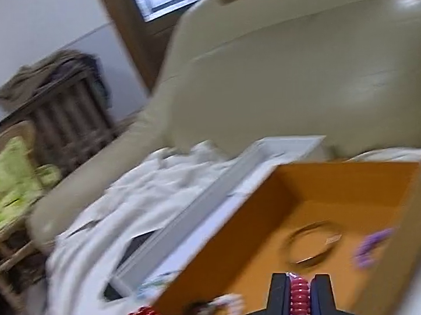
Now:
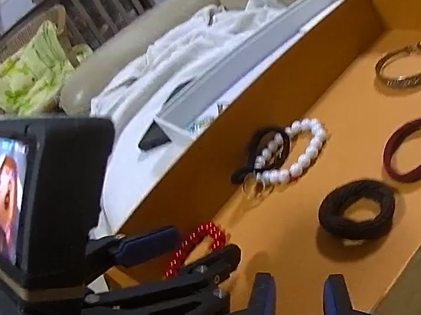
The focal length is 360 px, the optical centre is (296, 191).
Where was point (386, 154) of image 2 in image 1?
out of view
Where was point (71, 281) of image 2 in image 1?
moved
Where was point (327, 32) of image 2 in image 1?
[245, 215]
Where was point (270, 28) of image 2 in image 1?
[208, 191]
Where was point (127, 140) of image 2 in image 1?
[90, 287]
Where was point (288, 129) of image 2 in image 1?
[211, 304]
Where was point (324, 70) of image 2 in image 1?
[244, 247]
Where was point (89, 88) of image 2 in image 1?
[55, 222]
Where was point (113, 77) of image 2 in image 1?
[76, 216]
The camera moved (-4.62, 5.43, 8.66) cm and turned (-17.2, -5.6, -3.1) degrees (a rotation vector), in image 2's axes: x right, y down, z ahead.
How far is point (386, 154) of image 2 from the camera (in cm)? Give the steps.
Match in image 1: out of view, so can't triangulate
Estimated depth ≈ 23.5 cm
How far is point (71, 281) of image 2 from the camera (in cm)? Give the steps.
Match in image 1: it moved, so can't triangulate
Estimated depth ≈ 10.1 cm
